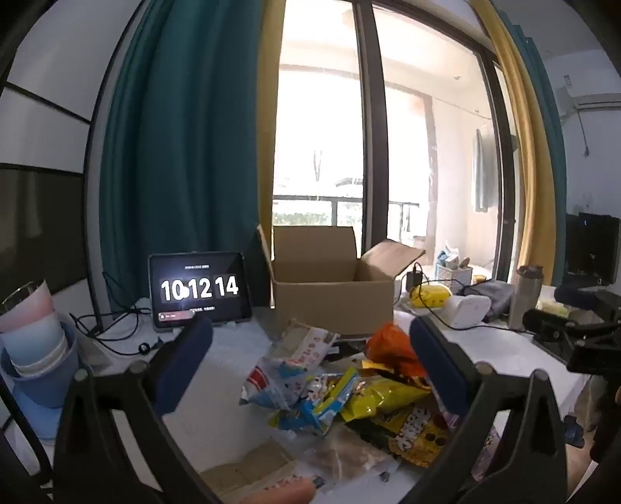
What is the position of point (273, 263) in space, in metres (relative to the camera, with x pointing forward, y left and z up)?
(0.699, 0.104, -0.035)

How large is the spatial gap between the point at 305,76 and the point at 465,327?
3.088ft

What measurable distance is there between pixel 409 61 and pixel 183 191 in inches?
42.88

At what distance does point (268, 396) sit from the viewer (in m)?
0.24

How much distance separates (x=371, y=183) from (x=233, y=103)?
1.615 ft

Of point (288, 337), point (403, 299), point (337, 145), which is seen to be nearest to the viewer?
point (288, 337)

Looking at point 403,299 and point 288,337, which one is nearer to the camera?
point 288,337

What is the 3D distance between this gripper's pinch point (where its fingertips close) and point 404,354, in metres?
0.20

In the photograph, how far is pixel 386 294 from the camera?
1.657 feet

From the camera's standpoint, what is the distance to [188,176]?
51.8 cm

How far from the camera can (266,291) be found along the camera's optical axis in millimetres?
659

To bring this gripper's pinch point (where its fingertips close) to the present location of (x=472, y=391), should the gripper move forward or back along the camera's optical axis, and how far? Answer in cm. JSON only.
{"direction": "back", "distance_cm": 7.8}

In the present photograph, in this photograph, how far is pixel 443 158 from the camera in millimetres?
929

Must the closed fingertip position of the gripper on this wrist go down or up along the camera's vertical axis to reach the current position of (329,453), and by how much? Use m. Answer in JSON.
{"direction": "down", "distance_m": 0.178}

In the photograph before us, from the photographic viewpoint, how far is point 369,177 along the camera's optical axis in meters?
0.76

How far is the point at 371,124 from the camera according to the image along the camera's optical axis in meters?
0.71

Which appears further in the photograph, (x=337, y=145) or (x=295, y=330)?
(x=337, y=145)

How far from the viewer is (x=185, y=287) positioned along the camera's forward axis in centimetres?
50.4

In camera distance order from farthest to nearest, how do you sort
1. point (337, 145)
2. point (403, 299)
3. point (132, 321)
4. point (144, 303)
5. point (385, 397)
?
point (337, 145) > point (403, 299) > point (144, 303) > point (132, 321) > point (385, 397)

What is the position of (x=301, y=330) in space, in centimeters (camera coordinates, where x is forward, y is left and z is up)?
(41.9, 1.3, -14.4)

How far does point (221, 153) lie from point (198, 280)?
0.32 meters

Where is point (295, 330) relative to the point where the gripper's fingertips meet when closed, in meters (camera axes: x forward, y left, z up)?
(0.291, 0.023, -0.111)

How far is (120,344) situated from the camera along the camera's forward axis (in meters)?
0.36

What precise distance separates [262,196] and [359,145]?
41.7 cm

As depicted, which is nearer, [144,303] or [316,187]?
[144,303]

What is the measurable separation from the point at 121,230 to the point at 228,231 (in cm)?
30.2

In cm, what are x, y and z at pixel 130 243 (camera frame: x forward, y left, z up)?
(51.5, 48.4, 2.2)
